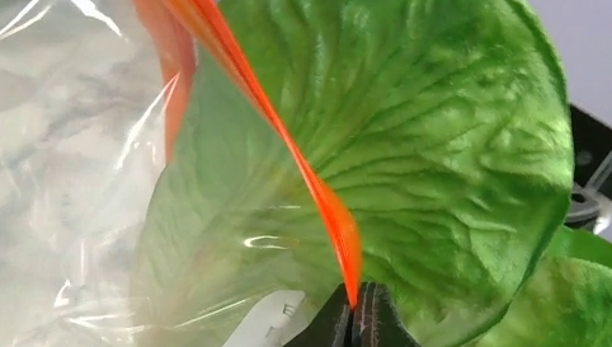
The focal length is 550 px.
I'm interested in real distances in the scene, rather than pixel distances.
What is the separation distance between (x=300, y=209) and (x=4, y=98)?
39.6 cm

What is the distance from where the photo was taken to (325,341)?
9.8cm

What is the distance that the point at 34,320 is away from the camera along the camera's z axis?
15.81 inches

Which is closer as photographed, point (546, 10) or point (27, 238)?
point (27, 238)

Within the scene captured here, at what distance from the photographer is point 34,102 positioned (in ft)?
1.603

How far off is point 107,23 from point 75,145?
0.489ft

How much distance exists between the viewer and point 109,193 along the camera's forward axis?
507 mm

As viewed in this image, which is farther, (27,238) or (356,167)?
(27,238)

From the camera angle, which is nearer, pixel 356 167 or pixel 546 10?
pixel 356 167

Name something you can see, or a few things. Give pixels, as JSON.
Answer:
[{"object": "lettuce", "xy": [412, 155]}]

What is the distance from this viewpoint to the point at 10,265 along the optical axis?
407 millimetres

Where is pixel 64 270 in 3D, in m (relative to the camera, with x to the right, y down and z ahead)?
(-0.180, 0.074, 0.438)

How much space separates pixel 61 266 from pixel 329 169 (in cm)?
35.5

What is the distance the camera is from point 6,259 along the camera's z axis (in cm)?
40.7

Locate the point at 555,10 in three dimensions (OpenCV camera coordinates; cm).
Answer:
(31.1, -20.4, 66.8)

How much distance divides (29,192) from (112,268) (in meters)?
0.084

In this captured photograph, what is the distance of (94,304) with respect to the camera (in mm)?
444

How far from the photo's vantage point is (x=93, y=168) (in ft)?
1.658
